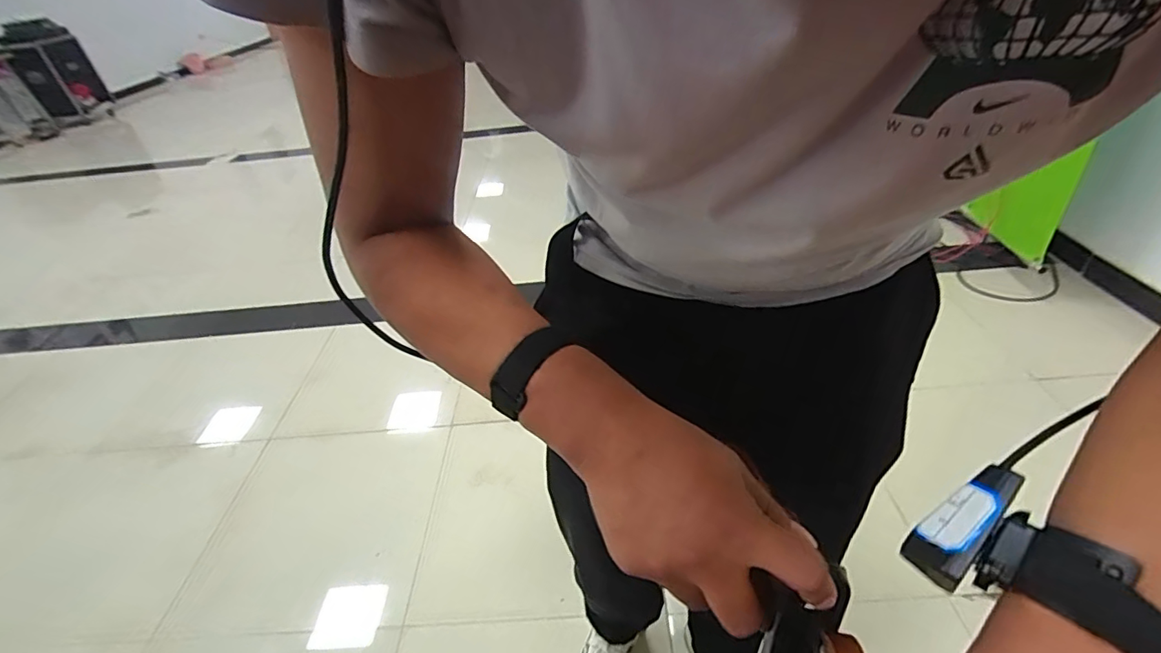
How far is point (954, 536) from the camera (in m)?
0.266
